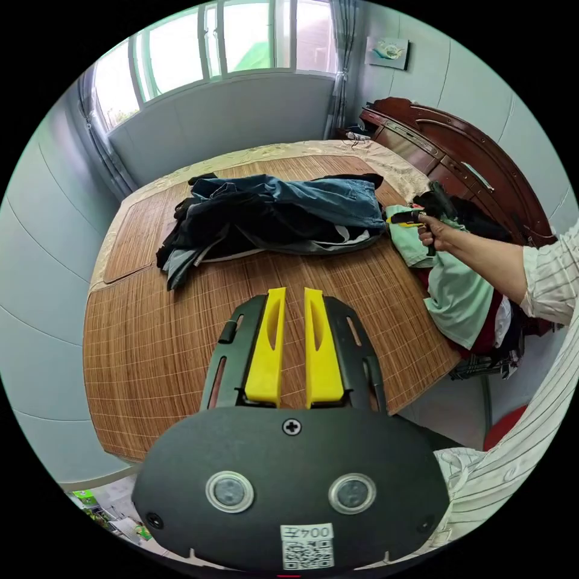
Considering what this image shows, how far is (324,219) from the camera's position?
0.866 meters

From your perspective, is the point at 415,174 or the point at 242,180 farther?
the point at 415,174

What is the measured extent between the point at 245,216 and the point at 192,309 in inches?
20.51

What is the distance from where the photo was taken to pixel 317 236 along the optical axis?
33.81 inches

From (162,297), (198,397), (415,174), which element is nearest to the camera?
(198,397)

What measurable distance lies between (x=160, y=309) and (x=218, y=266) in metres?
0.388

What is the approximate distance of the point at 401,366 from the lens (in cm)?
66.4

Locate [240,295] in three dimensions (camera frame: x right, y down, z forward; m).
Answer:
(-0.238, 0.002, 0.772)

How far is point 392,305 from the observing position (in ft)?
2.614

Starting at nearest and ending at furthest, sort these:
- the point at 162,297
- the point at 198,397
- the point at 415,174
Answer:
the point at 198,397, the point at 162,297, the point at 415,174

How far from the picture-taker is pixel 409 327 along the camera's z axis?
746 millimetres

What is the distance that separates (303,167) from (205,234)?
3.788 feet

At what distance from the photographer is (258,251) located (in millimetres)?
875

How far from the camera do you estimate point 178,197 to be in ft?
3.556

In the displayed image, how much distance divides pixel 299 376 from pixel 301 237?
0.652 m

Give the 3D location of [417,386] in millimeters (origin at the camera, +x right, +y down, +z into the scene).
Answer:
(614, 447, 618)

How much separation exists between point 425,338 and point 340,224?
78.4 cm

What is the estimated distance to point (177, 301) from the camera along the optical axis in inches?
29.33

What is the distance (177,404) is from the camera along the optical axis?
56.0 cm

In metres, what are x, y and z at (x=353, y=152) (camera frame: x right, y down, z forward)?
(0.786, -1.795, 1.600)

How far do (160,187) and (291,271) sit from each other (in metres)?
1.679

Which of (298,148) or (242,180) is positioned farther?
(298,148)

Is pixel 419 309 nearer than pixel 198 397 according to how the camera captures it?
No
